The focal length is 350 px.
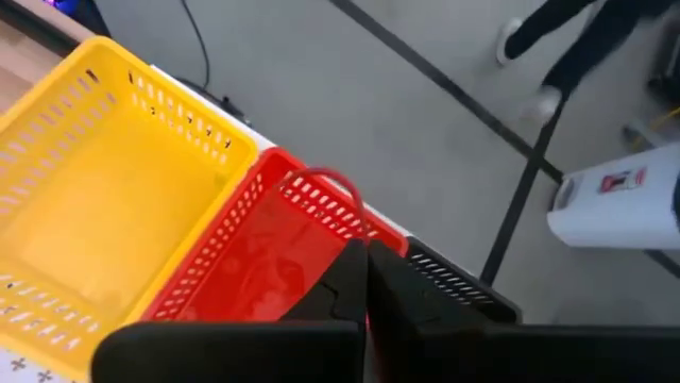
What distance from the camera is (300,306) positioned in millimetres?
64

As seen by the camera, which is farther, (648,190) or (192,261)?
(648,190)

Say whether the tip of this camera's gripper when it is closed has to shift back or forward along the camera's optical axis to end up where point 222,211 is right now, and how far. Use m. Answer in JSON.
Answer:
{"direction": "forward", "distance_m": 0.091}

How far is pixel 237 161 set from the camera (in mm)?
232

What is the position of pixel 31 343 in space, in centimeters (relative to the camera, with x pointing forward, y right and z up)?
(16.5, -14.8, -7.2)

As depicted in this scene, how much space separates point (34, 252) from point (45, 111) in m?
0.089

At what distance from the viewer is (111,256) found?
8.78 inches

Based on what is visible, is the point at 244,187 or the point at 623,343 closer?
the point at 623,343

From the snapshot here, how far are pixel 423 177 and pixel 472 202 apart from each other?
24.7cm

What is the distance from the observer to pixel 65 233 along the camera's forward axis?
0.217 metres

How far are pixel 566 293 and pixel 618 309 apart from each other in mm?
316

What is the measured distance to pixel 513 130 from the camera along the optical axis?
1.586m

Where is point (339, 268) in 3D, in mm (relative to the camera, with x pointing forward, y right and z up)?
(82, 0, -18)

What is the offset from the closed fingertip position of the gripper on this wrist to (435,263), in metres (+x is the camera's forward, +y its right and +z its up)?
(0.138, 0.060, -0.032)

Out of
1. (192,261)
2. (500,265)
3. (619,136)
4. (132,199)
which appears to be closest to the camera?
(192,261)

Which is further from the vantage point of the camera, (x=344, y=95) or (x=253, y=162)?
(x=344, y=95)

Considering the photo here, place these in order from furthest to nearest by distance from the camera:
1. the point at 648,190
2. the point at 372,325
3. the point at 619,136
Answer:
the point at 619,136 > the point at 648,190 > the point at 372,325

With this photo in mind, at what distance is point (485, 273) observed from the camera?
1.402 metres

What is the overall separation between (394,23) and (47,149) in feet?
5.023

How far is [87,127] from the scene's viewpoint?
0.221 meters

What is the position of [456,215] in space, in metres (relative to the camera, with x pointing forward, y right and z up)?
(1.412, 0.488, -0.091)

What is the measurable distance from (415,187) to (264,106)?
665 mm

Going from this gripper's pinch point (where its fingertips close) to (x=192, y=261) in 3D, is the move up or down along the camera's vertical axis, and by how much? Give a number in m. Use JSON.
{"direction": "down", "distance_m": 0.020}

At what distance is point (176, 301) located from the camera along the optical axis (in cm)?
21.5

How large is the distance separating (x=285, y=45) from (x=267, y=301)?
126.6 centimetres

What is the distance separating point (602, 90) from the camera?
1.823m

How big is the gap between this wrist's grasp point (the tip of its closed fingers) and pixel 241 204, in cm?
13.5
